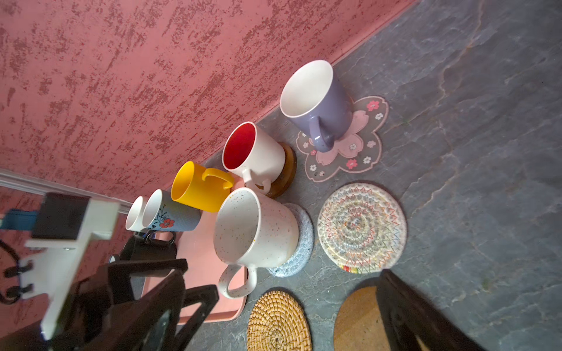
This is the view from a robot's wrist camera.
- 3D dist the lavender mug near x=319, y=103 to the pink flower mat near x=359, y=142: 9.0 centimetres.
- required jaw opening for the red-lined white mug near x=255, y=155: 7.7 centimetres.
- the speckled white mug near x=258, y=231 range from camera: 22.2 centimetres.
- length (the red-lined white mug near x=255, y=155): 11.2 centimetres.
- lens-to-grey crochet round distance: 28.7 centimetres.
